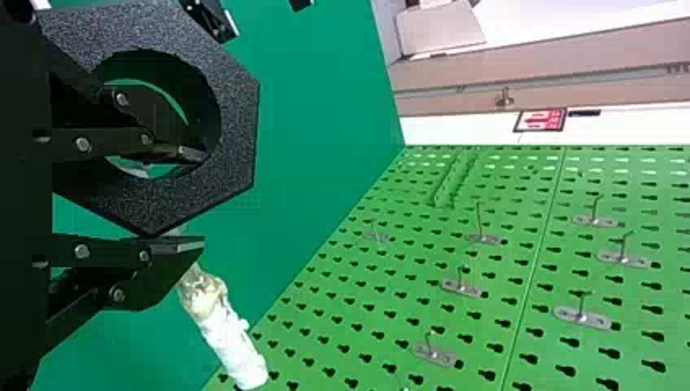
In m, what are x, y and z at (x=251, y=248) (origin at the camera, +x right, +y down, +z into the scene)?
(-0.205, 0.107, 0.757)

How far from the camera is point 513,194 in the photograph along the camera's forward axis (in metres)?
0.875

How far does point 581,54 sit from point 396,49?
4.533 ft

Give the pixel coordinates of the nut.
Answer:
[231, 121]

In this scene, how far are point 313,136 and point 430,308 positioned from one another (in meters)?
0.490

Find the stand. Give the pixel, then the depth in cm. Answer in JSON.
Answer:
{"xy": [235, 351], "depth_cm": 36.7}

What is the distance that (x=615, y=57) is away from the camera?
1.553 metres

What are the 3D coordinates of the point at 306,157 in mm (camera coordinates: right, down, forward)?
(-99, -103, 872)

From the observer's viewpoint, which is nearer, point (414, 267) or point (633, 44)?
point (414, 267)

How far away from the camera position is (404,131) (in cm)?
163.8

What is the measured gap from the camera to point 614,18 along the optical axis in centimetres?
194.8

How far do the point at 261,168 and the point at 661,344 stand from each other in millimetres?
747

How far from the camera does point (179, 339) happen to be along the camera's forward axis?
0.642 m

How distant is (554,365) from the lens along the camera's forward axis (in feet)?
1.728

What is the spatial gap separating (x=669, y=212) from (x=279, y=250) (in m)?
0.814

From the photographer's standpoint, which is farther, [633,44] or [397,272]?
[633,44]

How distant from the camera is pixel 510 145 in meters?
1.062

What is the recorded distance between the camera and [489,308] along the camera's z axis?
0.638 metres

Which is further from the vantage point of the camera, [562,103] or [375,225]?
[562,103]
